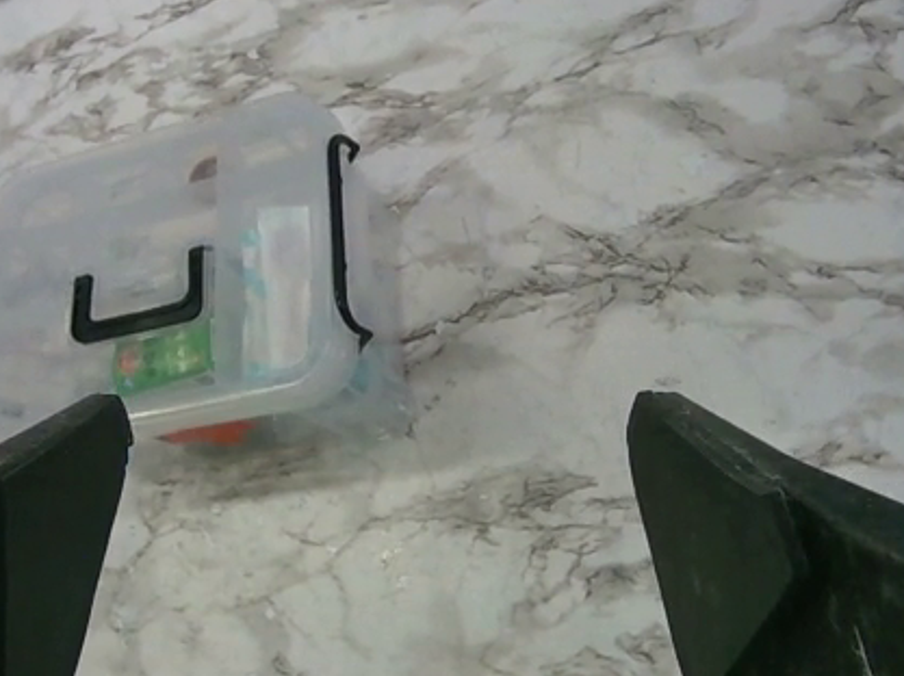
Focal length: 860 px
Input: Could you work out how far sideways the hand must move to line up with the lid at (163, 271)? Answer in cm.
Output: Looks like 12 centimetres left.
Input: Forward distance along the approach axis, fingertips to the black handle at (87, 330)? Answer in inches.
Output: Around 7 inches to go.
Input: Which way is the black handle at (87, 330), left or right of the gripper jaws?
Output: Left, I think.
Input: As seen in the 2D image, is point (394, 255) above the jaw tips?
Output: Yes.
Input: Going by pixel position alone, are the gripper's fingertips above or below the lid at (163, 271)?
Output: The gripper's fingertips appear below the lid at (163, 271) in the image.
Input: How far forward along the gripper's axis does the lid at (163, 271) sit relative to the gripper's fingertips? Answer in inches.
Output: 8 inches or so.
